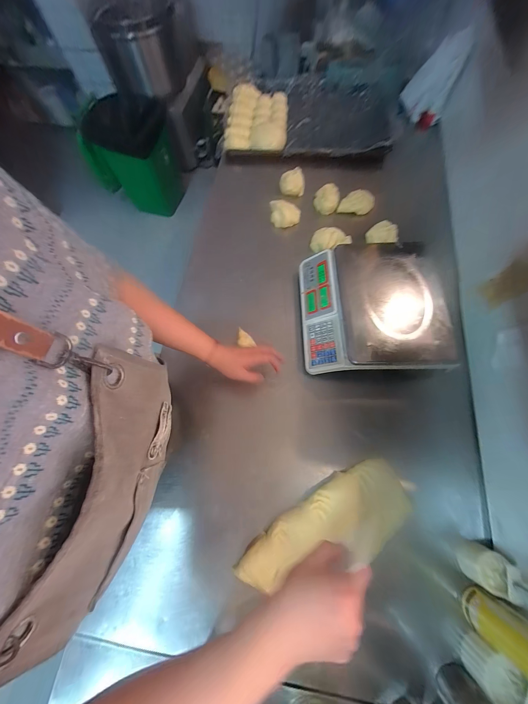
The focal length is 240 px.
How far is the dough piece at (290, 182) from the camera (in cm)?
100.3
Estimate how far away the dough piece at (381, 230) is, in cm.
76.7
